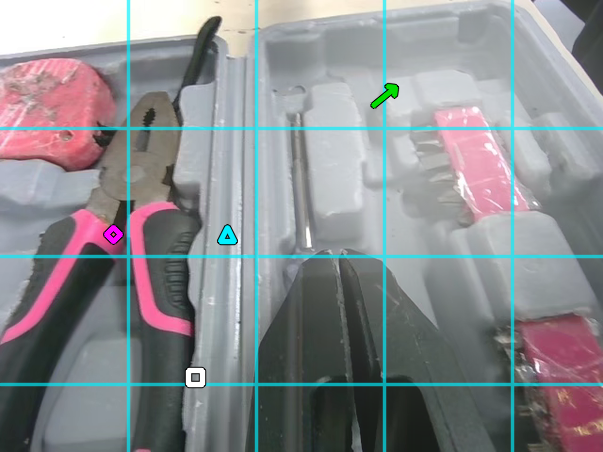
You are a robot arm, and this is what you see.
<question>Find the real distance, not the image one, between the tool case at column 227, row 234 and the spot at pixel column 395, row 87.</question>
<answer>8.5cm.</answer>
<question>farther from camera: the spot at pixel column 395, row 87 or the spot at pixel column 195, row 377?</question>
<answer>The spot at pixel column 395, row 87.</answer>
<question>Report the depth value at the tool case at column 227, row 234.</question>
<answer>10.8cm.</answer>
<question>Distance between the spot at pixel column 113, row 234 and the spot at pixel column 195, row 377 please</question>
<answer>5.3cm.</answer>
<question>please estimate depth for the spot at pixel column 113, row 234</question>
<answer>11.2cm.</answer>
